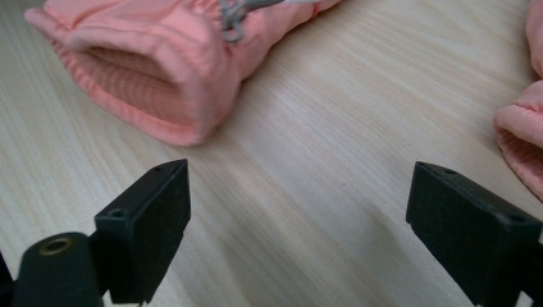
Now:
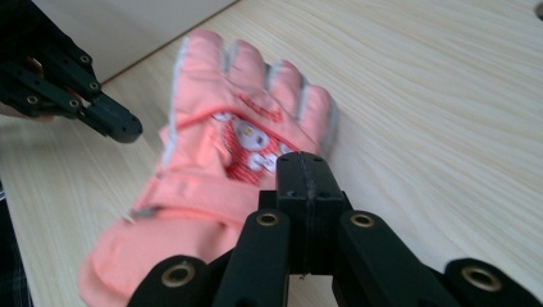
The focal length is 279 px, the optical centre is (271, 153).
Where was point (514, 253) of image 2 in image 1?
out of view
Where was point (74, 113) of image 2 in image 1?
moved
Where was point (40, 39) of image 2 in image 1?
moved
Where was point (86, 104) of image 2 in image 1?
moved
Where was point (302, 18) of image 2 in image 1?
out of view
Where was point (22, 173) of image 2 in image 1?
out of view
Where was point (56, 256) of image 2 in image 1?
out of view
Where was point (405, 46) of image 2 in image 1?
out of view
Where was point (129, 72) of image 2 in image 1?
out of view
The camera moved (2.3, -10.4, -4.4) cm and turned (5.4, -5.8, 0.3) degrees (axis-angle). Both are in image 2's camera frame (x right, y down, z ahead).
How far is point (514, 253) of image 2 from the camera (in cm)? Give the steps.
In image 1: out of view, so can't triangulate
Depth by eye ≈ 17.4 cm
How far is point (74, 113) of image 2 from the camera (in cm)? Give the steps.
In image 1: it moved, so can't triangulate
Depth by eye ≈ 19.8 cm
